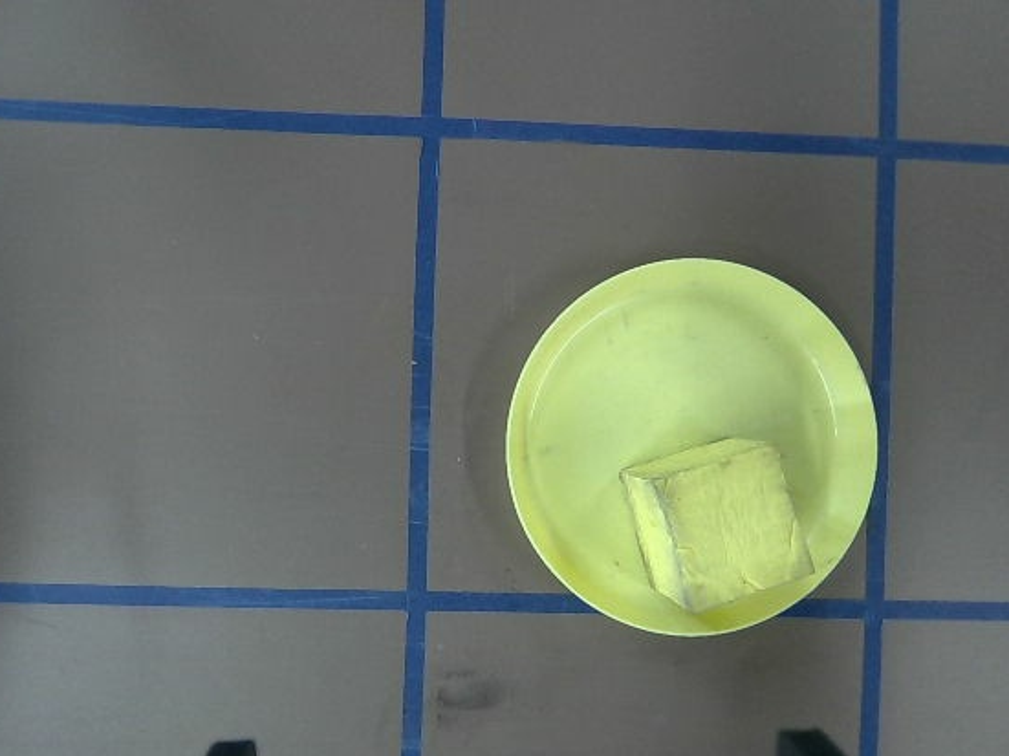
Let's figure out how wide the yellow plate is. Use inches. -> Approx. 7.3 inches.
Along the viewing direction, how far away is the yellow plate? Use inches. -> Approx. 16.8 inches.
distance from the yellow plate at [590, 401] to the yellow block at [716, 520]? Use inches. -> Approx. 3.6 inches.
